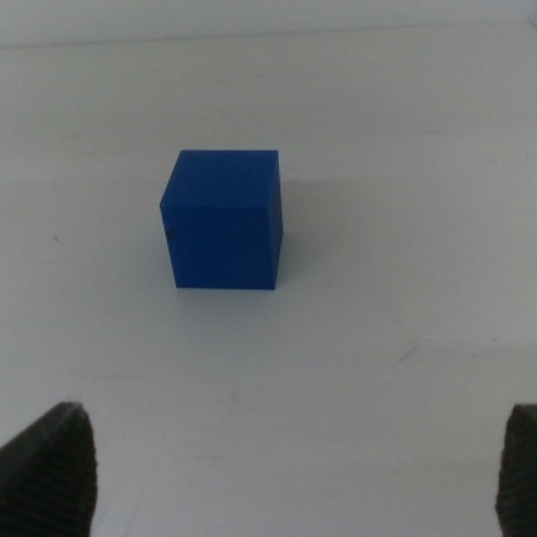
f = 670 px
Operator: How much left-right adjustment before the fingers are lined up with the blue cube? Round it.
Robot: 1 inch to the left.
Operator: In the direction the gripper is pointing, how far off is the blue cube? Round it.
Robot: 8 inches.
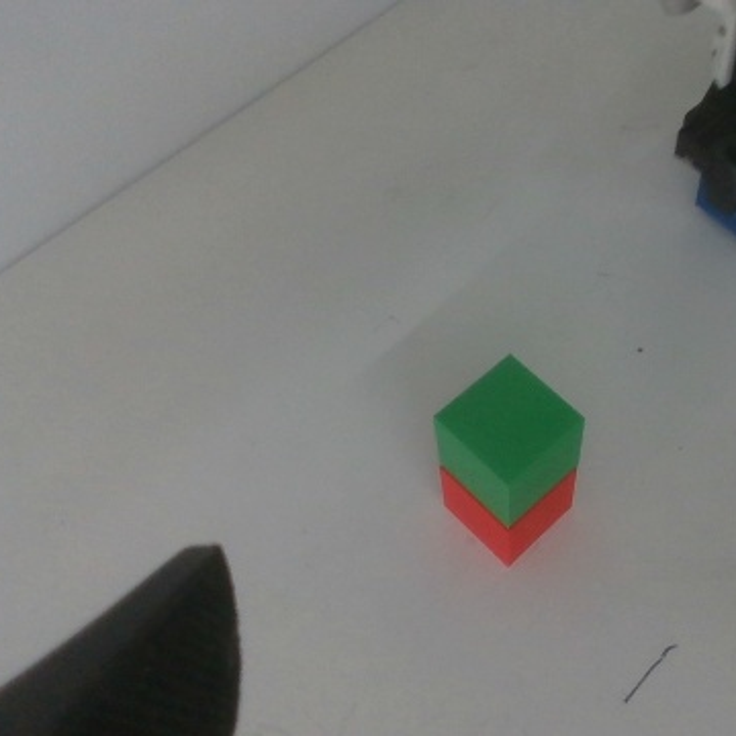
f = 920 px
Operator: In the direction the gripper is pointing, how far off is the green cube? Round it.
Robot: 11 inches.
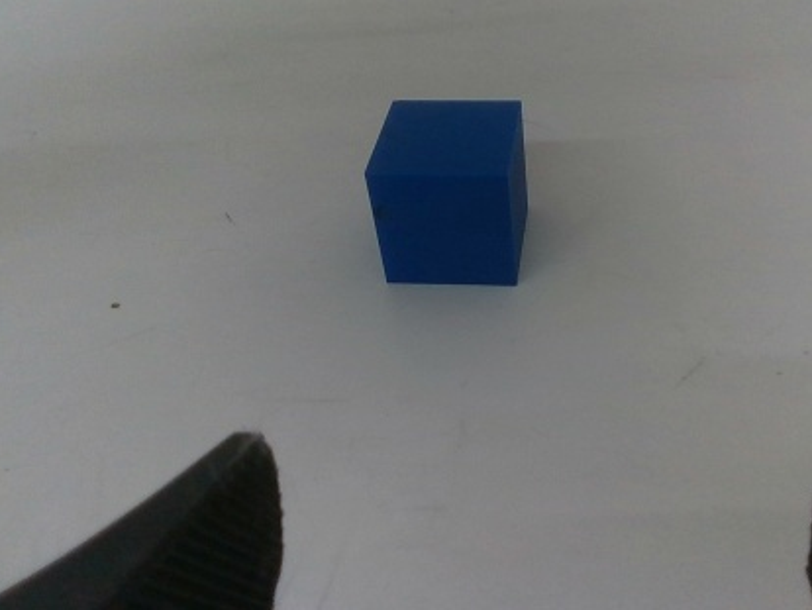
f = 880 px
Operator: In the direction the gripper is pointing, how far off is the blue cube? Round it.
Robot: 8 inches.
